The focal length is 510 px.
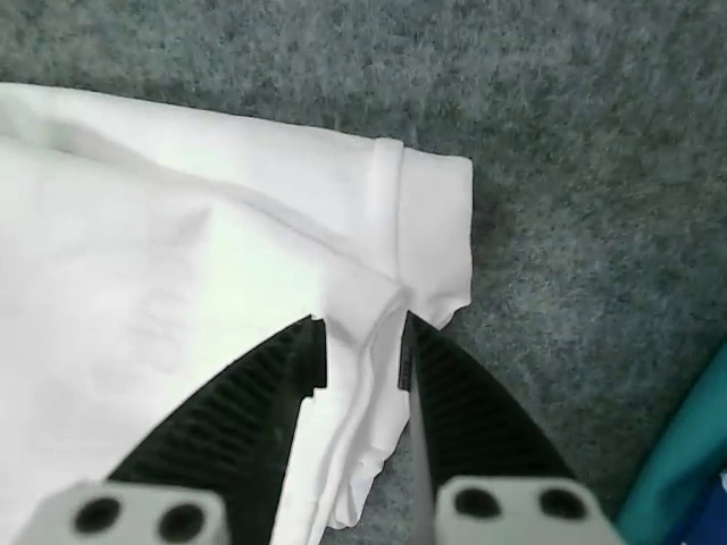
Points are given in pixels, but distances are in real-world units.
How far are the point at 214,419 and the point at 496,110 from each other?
0.364 ft

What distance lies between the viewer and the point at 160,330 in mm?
159

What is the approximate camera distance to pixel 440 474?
83 millimetres

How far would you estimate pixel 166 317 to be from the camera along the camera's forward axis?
0.515 feet

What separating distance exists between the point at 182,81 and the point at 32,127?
0.046 meters

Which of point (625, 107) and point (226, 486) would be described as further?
point (625, 107)

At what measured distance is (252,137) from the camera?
14.1 cm

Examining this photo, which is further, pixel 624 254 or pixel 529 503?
pixel 624 254

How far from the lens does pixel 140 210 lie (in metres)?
0.146

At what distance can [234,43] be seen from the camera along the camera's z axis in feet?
0.472

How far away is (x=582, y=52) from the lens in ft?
0.464

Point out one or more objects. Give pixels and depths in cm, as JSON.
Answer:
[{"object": "teal cloth", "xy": [687, 455], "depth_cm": 17.0}]

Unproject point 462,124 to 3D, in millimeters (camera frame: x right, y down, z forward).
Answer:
(30, -41, 149)

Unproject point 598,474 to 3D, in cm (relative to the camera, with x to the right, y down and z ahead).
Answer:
(8.6, 7.5, 18.6)

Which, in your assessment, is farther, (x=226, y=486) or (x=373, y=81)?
(x=373, y=81)

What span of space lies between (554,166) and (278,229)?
82 mm

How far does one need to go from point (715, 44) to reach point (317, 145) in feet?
0.367

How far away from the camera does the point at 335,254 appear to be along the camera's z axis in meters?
0.144
